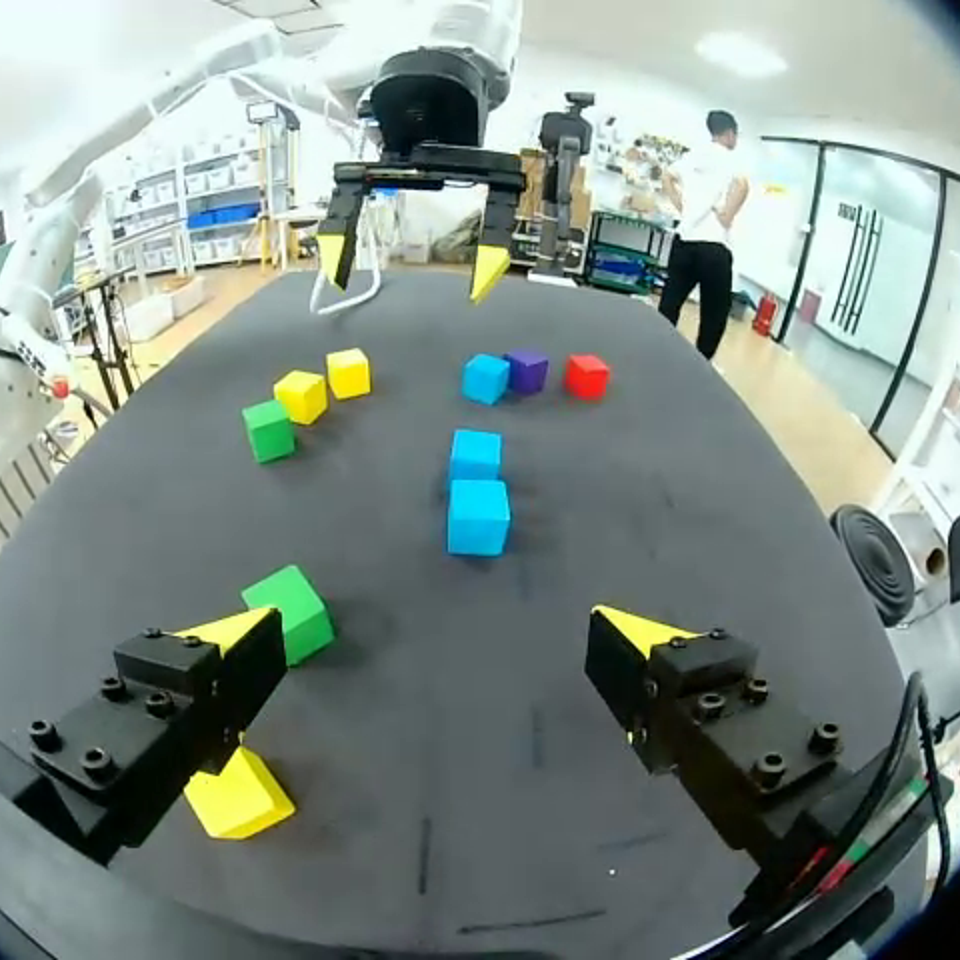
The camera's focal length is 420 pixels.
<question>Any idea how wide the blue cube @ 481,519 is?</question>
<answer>Approximately 32 mm</answer>
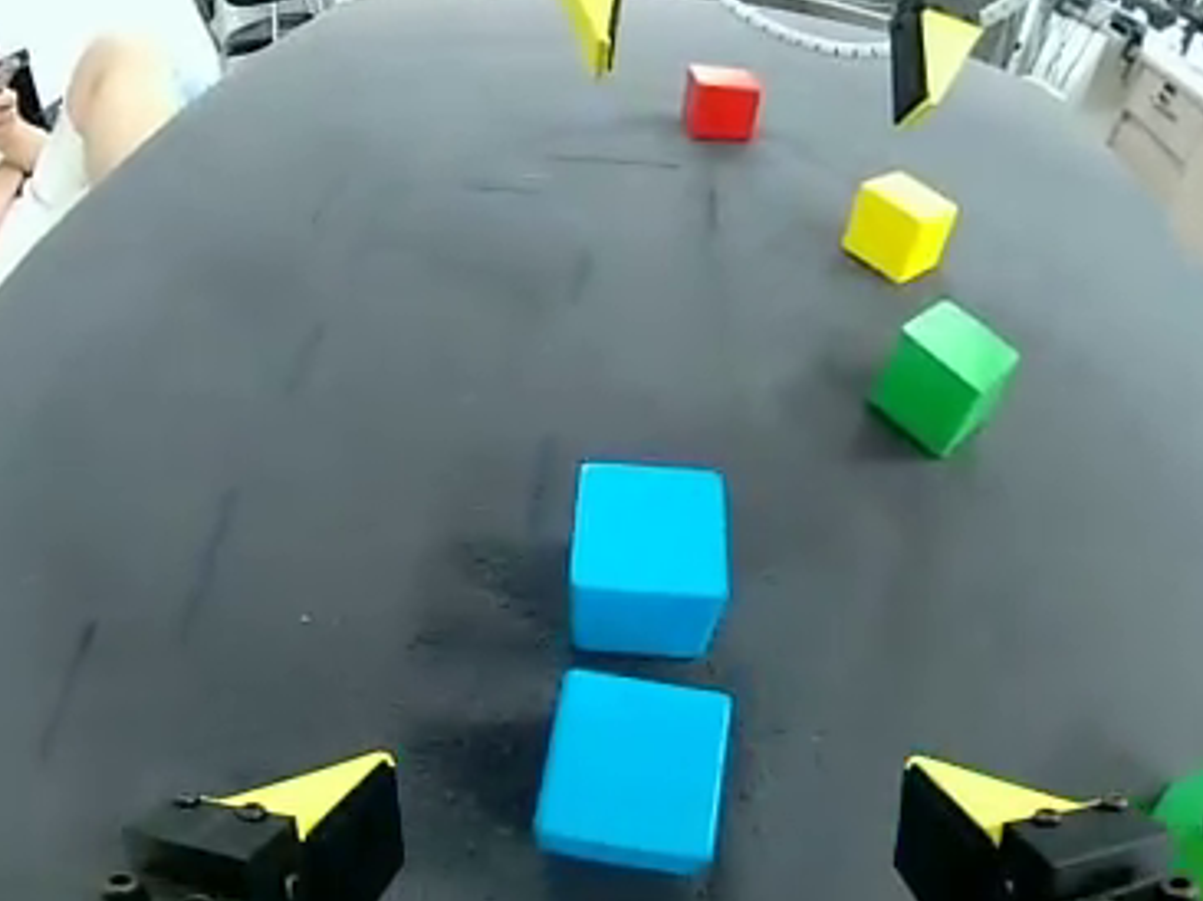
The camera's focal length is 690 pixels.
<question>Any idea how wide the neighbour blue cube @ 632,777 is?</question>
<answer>Approximately 29 mm</answer>
